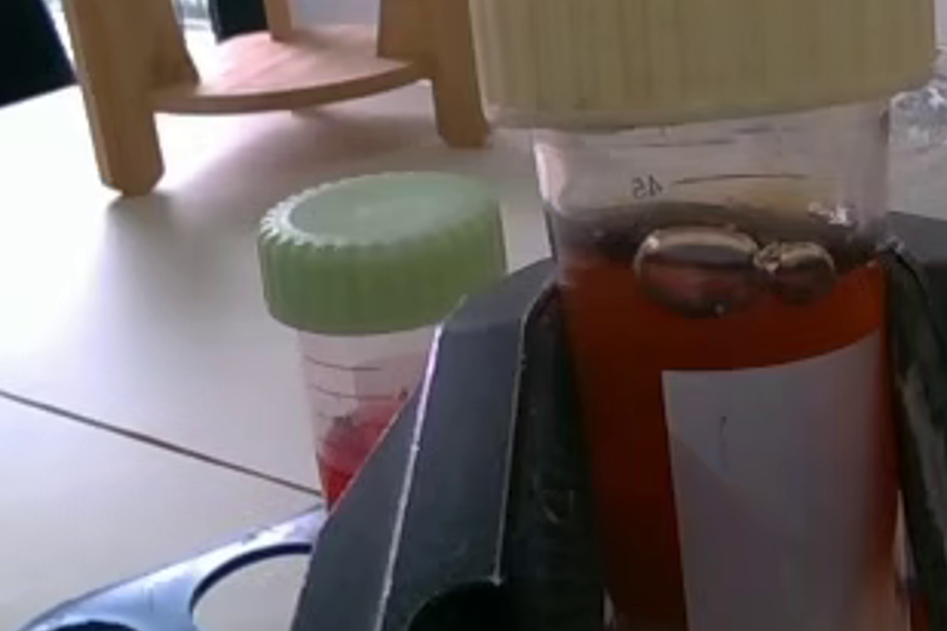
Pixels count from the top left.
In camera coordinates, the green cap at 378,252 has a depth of 15.5 cm.
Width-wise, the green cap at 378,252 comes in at 3.3 cm.
